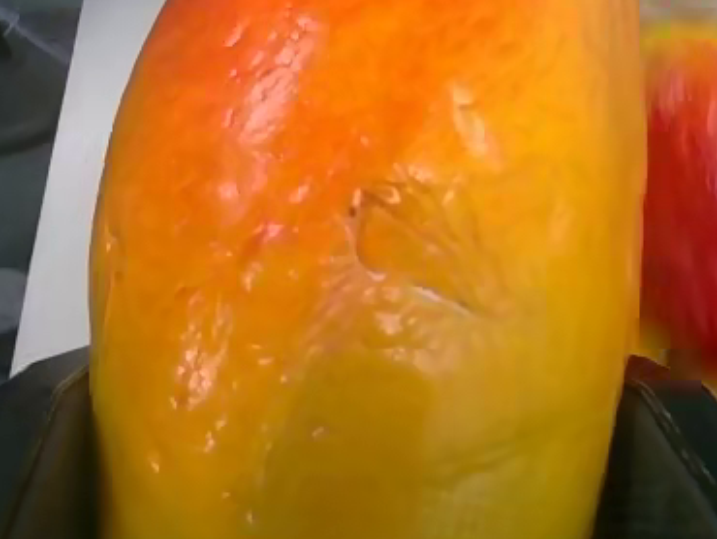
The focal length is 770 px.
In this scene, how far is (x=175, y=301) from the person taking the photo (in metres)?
0.062

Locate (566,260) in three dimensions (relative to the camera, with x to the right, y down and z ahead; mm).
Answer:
(17, -1, 64)

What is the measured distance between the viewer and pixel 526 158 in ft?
0.206

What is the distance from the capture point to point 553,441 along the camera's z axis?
65mm

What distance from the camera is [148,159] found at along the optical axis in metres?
0.066

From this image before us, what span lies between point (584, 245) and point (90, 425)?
4.8 cm

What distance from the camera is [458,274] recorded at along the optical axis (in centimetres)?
6.0

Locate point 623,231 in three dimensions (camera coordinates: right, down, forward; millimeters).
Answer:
(23, -3, 69)

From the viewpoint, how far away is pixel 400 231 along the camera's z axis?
0.060m

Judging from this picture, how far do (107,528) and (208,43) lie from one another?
0.045 metres

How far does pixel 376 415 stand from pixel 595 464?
0.079ft

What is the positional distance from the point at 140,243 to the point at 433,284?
2.5cm

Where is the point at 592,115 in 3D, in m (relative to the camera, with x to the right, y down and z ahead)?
(0.019, -0.013, 0.067)

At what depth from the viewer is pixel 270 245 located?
2.38 inches

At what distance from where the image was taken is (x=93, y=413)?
70 mm

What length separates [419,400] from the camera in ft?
0.193

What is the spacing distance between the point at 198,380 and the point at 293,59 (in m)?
0.028
